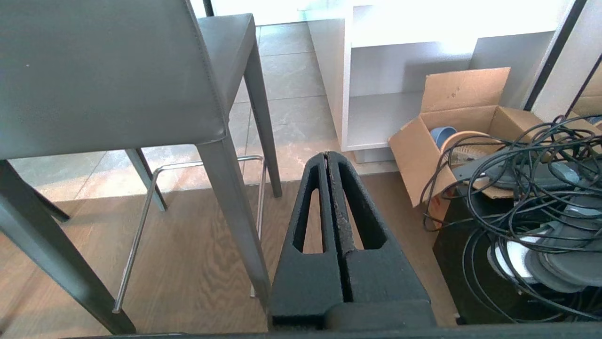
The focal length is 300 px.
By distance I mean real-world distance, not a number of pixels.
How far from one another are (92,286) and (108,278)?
0.294 metres

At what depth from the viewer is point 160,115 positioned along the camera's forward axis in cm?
33.3

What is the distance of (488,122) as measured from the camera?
0.933 metres

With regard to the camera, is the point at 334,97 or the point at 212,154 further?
the point at 334,97

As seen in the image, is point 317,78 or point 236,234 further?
point 317,78

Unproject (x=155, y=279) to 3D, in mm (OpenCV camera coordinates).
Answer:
(-399, 298, 816)

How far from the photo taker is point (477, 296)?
551mm

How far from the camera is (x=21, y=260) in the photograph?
0.890 meters

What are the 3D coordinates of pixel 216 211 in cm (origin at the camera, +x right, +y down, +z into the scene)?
(-27.9, 13.2, 97.9)

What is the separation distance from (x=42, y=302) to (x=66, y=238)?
45.1cm

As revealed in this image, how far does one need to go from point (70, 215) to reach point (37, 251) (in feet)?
2.119

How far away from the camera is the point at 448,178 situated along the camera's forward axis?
2.293ft

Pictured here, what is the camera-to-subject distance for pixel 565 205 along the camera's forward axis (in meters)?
0.520

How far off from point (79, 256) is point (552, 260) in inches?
31.04

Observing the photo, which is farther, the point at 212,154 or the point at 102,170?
the point at 102,170

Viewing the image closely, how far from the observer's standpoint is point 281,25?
2342 millimetres

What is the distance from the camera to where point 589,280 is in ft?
1.370

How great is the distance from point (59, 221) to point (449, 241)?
118.8 centimetres

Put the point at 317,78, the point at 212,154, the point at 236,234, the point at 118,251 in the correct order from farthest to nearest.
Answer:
the point at 317,78 > the point at 118,251 > the point at 236,234 > the point at 212,154

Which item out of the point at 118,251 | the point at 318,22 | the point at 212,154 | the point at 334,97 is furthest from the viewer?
the point at 318,22

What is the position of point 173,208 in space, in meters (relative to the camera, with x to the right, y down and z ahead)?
(-0.431, 0.126, 1.004)

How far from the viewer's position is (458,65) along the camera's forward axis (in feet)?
3.794

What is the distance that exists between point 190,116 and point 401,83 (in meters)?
1.047
